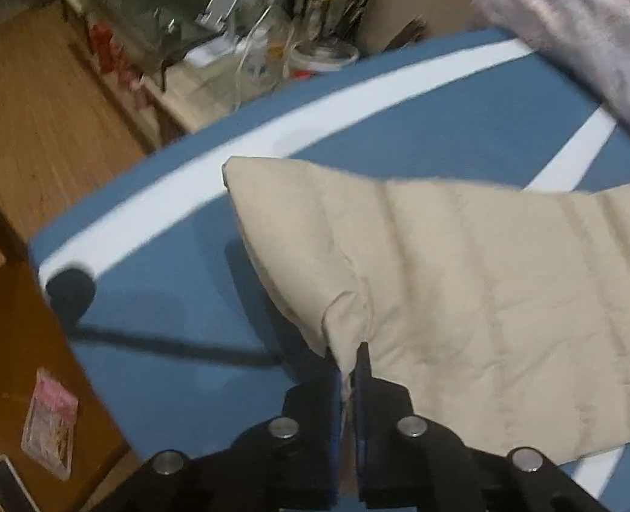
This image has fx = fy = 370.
(1) How far off is point x=233, y=262 from whoever took this picture? (Unit: cm) Just the number.
Solution: 17.2
(2) Work out how far point x=494, y=88 is from the camera's viewpoint. (Unit: cm) Just the number.
Solution: 27.8
(3) nearer the camera? point x=413, y=466 or point x=182, y=54
Solution: point x=413, y=466
(4) point x=175, y=146 further than 50 centimetres from cam
Answer yes or no.
Solution: No.
(5) Estimate the distance that separates point x=494, y=88 and point x=413, y=466. (Unit: cm) Just the number.
Solution: 31.8
(6) For this image, determine the depth of point x=627, y=195. (Unit: cm) Just the number.
Solution: 20.3
